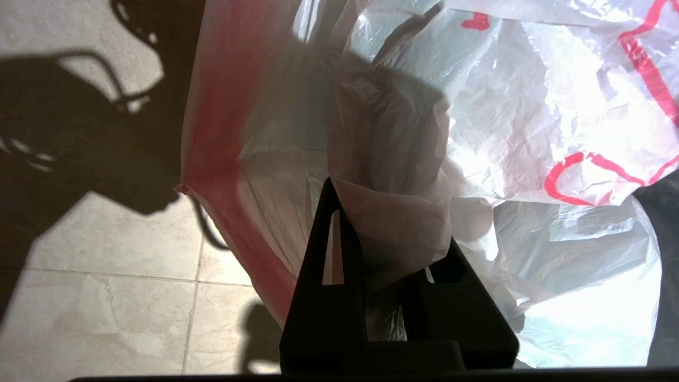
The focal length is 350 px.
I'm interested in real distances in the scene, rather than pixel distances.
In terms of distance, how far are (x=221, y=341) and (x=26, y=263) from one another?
222 mm

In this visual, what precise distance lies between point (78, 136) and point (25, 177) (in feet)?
0.208

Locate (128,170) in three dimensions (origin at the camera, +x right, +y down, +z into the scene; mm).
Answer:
(-208, -26, 336)

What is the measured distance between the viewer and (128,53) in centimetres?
30.4

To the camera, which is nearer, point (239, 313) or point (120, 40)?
point (120, 40)

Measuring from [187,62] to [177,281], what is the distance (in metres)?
0.237

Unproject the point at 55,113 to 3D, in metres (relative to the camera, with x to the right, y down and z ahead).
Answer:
(-0.256, -0.075, 0.308)

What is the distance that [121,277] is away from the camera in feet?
1.223

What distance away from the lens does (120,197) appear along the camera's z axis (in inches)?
13.53

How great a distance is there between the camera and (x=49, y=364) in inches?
15.34

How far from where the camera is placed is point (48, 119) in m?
0.308

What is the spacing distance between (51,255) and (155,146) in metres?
0.158

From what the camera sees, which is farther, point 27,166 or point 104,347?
point 104,347

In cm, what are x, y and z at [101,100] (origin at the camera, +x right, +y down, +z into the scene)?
(-21.7, -8.8, 31.1)

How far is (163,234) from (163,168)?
0.238 feet

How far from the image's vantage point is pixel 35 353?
381 millimetres

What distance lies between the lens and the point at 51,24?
0.286m

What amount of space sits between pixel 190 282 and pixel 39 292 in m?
0.148

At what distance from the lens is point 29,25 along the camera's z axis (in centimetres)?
28.3

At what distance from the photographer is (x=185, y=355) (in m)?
0.430
